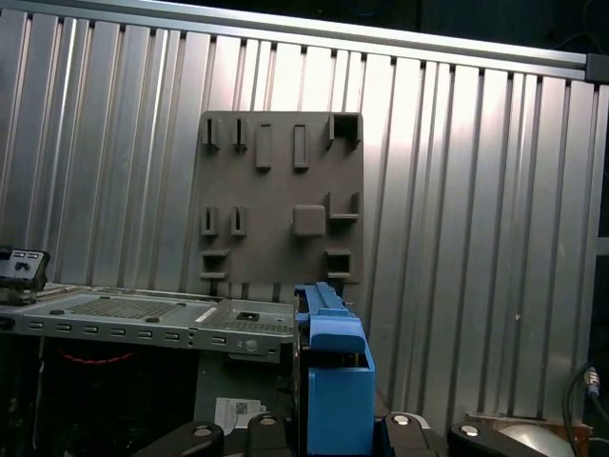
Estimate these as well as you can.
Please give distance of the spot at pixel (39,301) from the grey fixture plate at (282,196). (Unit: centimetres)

27.8

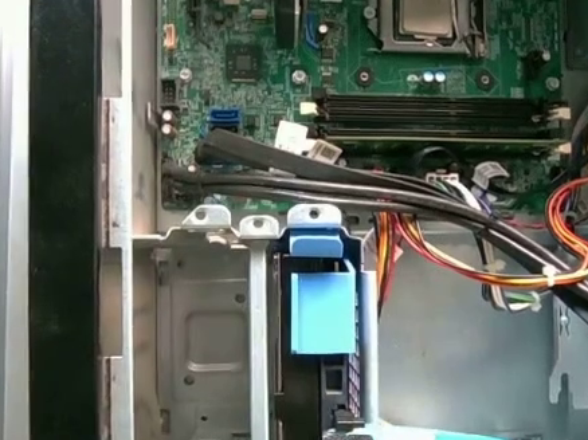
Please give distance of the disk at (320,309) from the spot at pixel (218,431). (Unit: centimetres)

18.1

